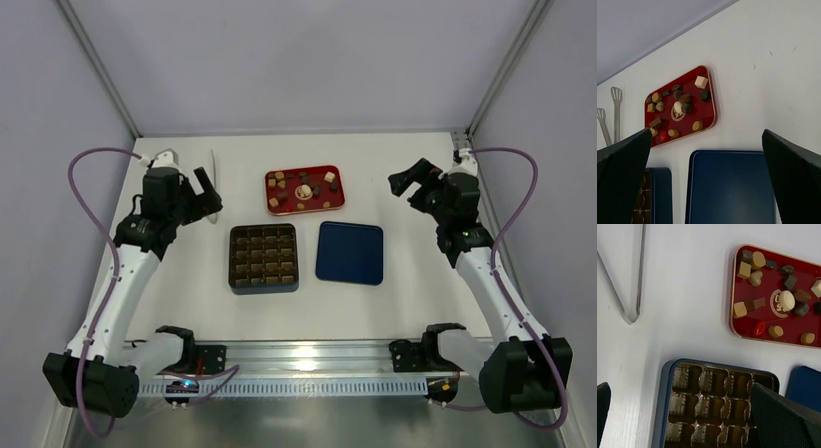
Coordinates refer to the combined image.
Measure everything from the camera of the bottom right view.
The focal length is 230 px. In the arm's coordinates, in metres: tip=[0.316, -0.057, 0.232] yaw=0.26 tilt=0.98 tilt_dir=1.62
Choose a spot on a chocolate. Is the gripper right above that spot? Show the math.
Chocolate: pixel (786, 299)
Spot straight below the gripper: (638, 383)
Offset right in the picture ≈ 0.270 m
Offset up in the picture ≈ 0.157 m
Picture right, in the arm's axes = (cos(yaw), sin(yaw)) = (cos(0.26), sin(0.26)) = (0.966, 0.257)
Picture up, in the arm's axes = (-sin(yaw), cos(yaw)) = (-0.257, 0.966)
Move = offset right × picture right + offset up × picture up = 0.270 × (0.966, 0.257) + 0.157 × (-0.257, 0.966) = (0.220, 0.221) m
New position = tip + move = (0.316, -0.057) + (0.220, 0.221) = (0.536, 0.164) m
Distance to move = √(0.220² + 0.221²) = 0.312 m
Lined up (within 0.02 m)? 0.312 ≥ 0.02, so no
